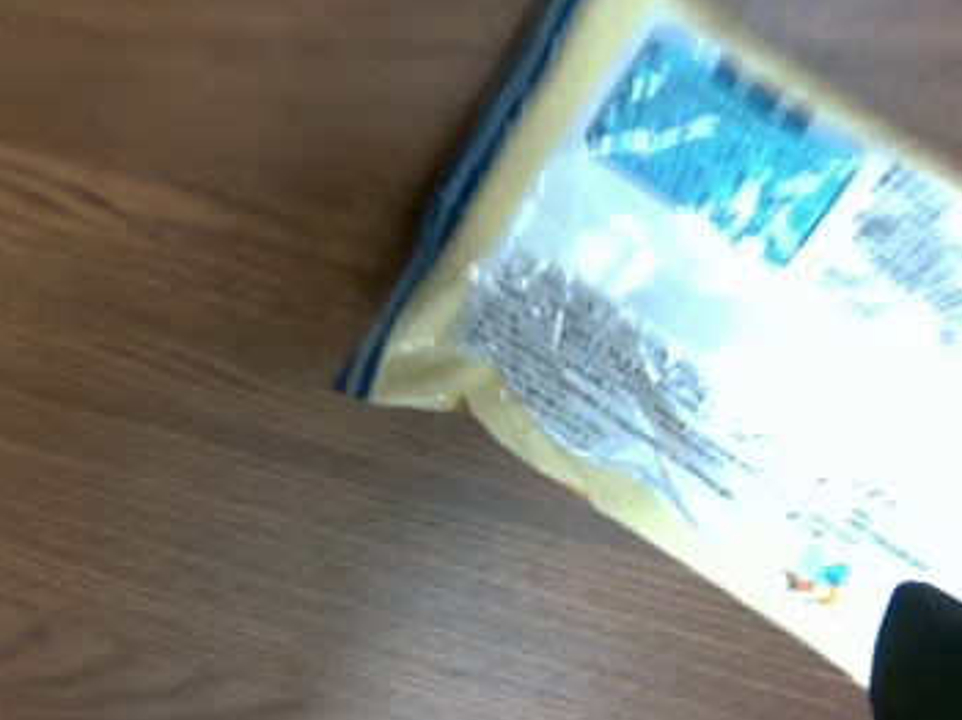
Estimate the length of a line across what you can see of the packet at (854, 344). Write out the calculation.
True span ≈ 12.2 cm
Endpoints: (717, 583), (955, 171)
Apparent span = √((955 − 717)² + (583 − 171)²) = 476 px
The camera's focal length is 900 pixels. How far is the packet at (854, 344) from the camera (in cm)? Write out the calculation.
Depth = focal length × true span ÷ apparent span = 900 × 12.2 ÷ 476 = 23.1 cm
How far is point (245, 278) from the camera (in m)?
0.27
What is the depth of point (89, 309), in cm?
28.2
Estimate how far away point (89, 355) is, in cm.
28.6
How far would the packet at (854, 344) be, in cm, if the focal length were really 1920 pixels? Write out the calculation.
Depth = focal length × true span ÷ apparent span = 1920 × 12.2 ÷ 476 = 49.2 cm
